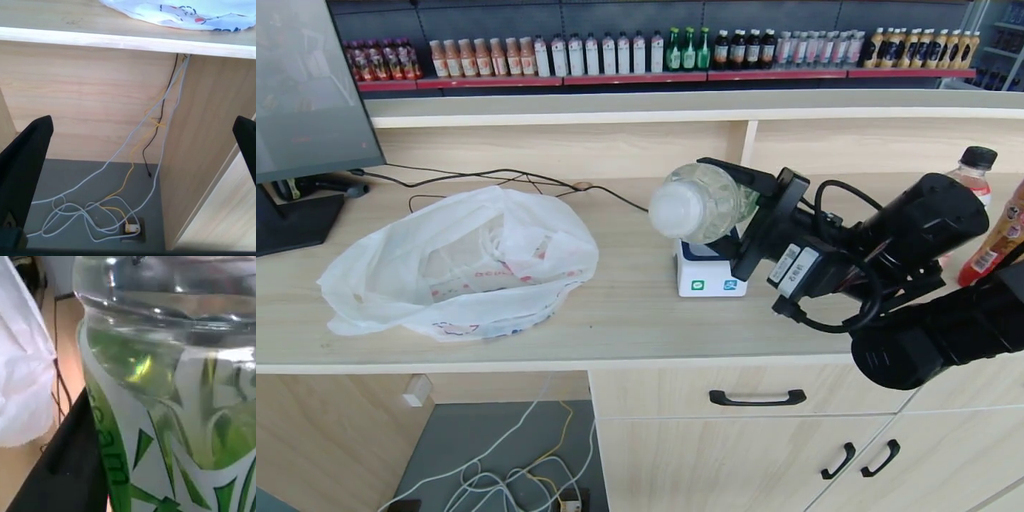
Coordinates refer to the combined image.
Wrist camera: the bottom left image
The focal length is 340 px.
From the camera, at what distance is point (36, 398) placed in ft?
1.31

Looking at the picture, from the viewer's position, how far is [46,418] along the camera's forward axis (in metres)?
0.40

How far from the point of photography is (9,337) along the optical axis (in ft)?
1.64

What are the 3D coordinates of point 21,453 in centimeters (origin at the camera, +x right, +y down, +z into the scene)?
(-14.0, 9.3, 47.7)

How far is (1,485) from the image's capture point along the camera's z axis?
0.39 meters

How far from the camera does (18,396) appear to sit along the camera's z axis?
0.38 m

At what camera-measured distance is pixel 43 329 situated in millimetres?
495

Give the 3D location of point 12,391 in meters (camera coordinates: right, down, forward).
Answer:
(-0.120, 0.009, 0.381)

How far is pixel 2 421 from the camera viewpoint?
324 mm

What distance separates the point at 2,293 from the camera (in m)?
0.50

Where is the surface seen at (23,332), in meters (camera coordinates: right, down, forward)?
(-0.142, -0.070, 0.495)

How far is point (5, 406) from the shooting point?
0.35 metres
